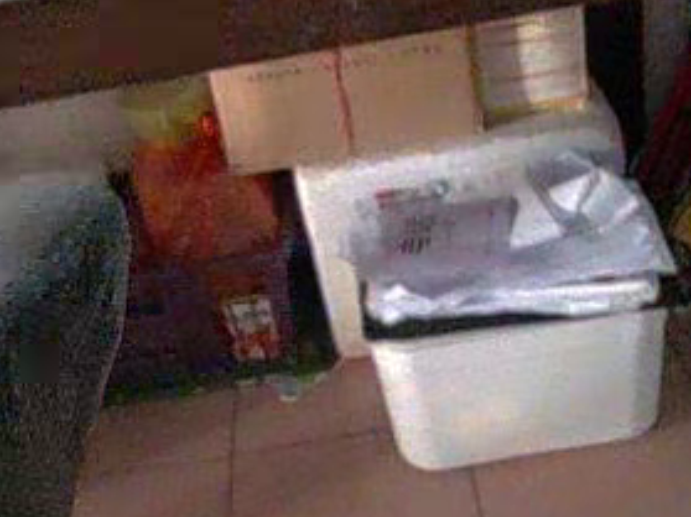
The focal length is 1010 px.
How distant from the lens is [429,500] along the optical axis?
1.099 meters

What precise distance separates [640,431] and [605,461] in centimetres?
5.5

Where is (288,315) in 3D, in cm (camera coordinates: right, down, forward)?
(-7.0, 7.0, 126.9)

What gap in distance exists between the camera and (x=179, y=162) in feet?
3.878

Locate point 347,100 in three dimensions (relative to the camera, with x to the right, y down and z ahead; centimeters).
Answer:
(0.4, -17.7, 109.8)

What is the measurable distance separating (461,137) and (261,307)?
33.8 cm

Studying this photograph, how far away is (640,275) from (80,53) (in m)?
0.599

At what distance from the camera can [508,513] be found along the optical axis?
1.067m

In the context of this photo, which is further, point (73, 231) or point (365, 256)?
point (365, 256)

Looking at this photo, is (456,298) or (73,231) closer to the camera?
(73,231)

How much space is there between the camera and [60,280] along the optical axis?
0.268 feet

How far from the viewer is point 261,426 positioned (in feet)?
4.053

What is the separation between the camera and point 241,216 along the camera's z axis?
3.959 ft

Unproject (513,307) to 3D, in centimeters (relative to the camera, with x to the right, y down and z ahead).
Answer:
(16.6, 4.8, 97.5)

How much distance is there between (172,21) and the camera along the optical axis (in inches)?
22.13

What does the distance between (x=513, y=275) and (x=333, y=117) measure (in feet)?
0.927

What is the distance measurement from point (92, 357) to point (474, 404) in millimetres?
995

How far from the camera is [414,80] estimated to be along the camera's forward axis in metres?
1.092

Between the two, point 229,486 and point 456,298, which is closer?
point 456,298

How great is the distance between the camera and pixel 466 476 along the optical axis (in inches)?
44.02

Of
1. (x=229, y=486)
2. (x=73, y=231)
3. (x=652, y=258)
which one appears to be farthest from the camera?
(x=229, y=486)

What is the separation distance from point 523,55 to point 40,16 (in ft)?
2.280

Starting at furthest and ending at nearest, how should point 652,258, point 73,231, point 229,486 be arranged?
point 229,486, point 652,258, point 73,231
